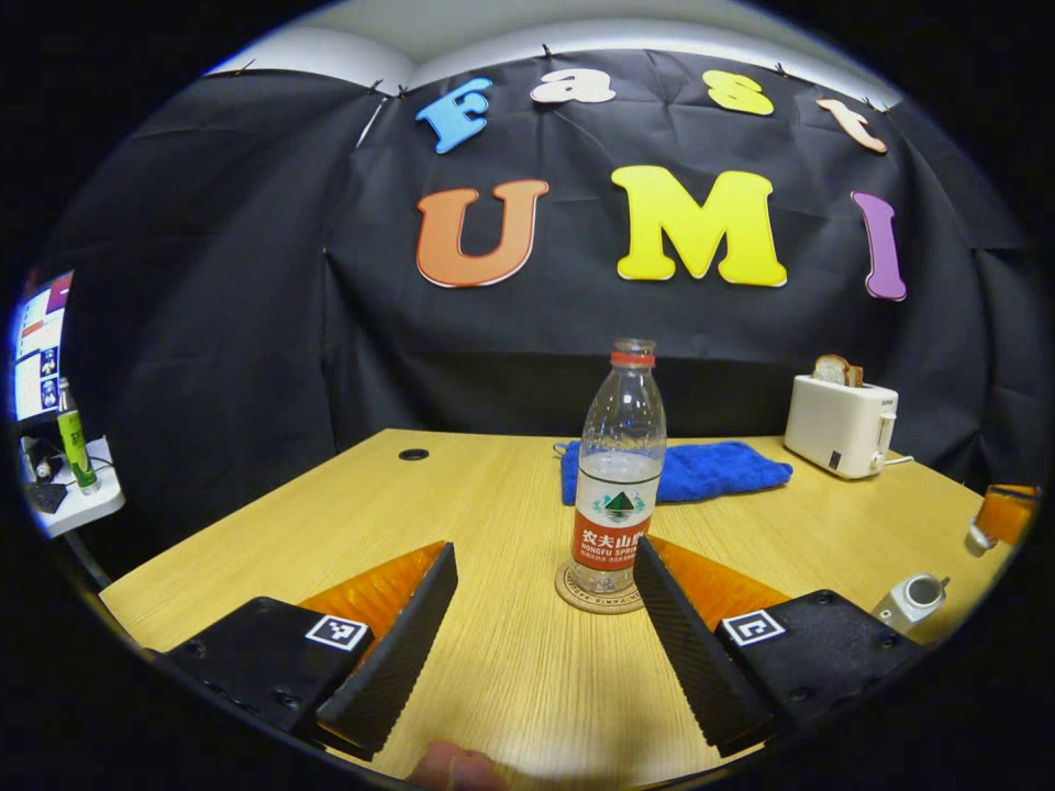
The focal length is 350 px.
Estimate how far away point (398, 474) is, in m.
0.456
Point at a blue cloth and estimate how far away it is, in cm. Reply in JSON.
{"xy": [720, 468], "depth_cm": 42.3}
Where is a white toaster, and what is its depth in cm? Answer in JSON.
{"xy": [842, 415], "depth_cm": 38.8}
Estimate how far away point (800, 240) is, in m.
0.523
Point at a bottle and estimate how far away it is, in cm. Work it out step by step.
Position in the image: (622, 435)
Endpoints: (580, 460), (661, 473)
Apparent span = sqrt((661 - 580)^2 + (473 - 460)^2) = 82 px
Physical span ≈ 5.3 cm
Distance = focal length * physical span / apparent span = 350 * 5.3 / 82 = 22.6 cm
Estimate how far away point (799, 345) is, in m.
0.573
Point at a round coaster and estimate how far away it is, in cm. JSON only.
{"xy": [622, 602], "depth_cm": 21.6}
